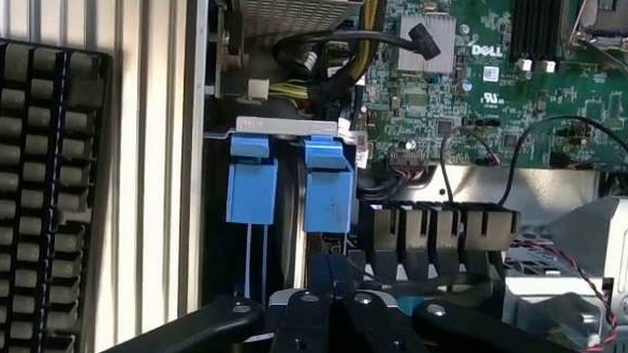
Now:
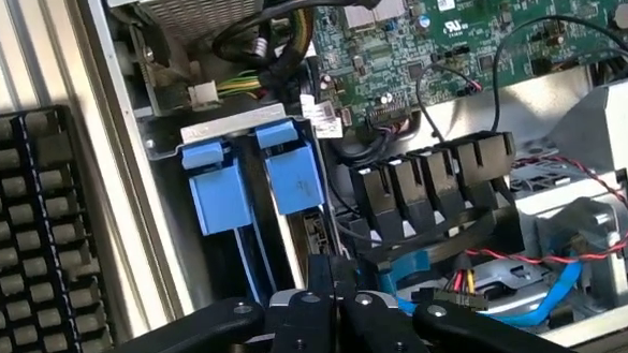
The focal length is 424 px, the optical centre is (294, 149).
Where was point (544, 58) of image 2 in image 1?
[563, 154]
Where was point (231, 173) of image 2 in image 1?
[269, 171]
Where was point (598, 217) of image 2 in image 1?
[584, 316]
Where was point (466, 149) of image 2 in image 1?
[475, 216]
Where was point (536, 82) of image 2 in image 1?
[548, 173]
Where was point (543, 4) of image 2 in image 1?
[577, 104]
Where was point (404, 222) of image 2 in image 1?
[399, 265]
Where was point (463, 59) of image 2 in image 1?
[490, 131]
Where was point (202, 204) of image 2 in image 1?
[234, 192]
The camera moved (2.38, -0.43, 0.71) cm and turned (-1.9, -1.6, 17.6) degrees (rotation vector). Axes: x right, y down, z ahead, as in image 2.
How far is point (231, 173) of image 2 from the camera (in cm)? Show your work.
Same point in image 1: (269, 171)
Lens distortion: small
Corrected for the turn = (269, 171) rotated by (1.9, 1.6, -17.6) degrees = (286, 162)
Parallax in x = 286 - 231 = 55 px
Pixels from centre = 286 - 294 = -8 px
Depth = (focal length × move right - pixels from centre × move ahead) / parallax = (424 × 2.38 - (-8) × 0.71) / 55 = (1009.12 - (-5.68)) / 55 = 1014.8 / 55 = 18.5 cm
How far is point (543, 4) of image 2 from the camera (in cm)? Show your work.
Same point in image 1: (577, 104)
Lens distortion: small
Corrected for the turn = (577, 104) rotated by (1.9, 1.6, -17.6) degrees = (567, 1)
Parallax in x = 567 - 543 = 24 px
Pixels from centre = 567 - 294 = 273 px
Depth = (focal length × move right - pixels from centre × move ahead) / parallax = (424 × 2.38 - 273 × 0.71) / 24 = (1009.12 - 193.83) / 24 = 815.29 / 24 = 34.0 cm
